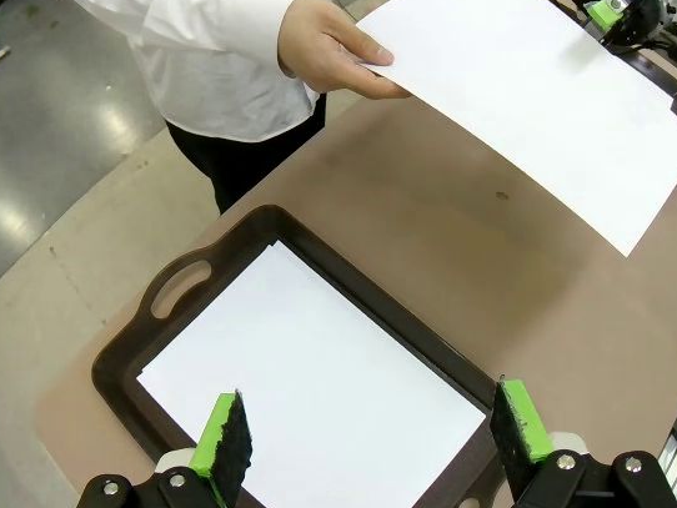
the depth at the held sheet @ (533, 89)? No need to be exact. 35 cm.
Who's farther from the camera here, the surface at (35, 443) or the surface at (568, 38)? The surface at (35, 443).
Let me know the depth of the surface at (464, 360). No need to be exact. 43 cm.
Has the surface at (665, 318) got more than 100 cm of space between it and the camera? Yes or no? No.
What's the as-the-crow-flies distance from the held sheet @ (533, 89) to the surface at (4, 36)? No need to be exact. 307 cm.
Quick check: how far is the surface at (464, 360) from the surface at (568, 38)? No need to be exact. 34 cm.
